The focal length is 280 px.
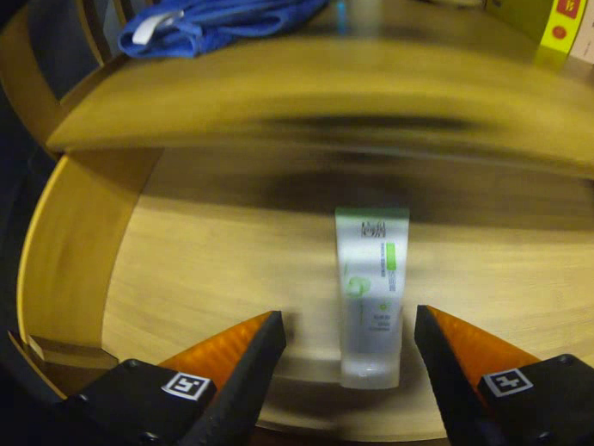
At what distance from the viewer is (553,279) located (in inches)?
6.30

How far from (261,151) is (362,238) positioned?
0.146 m

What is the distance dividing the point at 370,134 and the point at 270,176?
0.540 ft

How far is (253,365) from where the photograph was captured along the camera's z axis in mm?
102

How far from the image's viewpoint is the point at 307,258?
0.217 m

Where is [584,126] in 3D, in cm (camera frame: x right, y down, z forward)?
(14.2, -5.5, 7.7)

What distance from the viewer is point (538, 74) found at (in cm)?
10.4

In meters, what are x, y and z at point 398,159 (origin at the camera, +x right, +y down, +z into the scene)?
(0.090, -0.065, 0.236)

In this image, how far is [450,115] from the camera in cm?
9.4

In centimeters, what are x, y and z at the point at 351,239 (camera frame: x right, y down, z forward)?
(3.7, 1.4, 19.5)

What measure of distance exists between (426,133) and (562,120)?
81 mm

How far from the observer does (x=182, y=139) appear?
12.5cm

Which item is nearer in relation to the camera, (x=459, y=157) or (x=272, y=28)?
(x=459, y=157)

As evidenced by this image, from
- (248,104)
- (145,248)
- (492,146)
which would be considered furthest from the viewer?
(145,248)

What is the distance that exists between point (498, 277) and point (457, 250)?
0.142 feet

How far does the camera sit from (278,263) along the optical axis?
0.220m

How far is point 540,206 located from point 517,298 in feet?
0.342

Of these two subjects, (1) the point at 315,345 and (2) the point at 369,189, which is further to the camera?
(2) the point at 369,189

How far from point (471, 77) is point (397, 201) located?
0.432ft

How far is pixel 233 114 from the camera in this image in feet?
0.381

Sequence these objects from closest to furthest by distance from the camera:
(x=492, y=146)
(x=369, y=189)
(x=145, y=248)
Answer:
(x=492, y=146), (x=369, y=189), (x=145, y=248)

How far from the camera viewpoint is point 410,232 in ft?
0.679

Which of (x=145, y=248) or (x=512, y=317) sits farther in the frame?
(x=145, y=248)
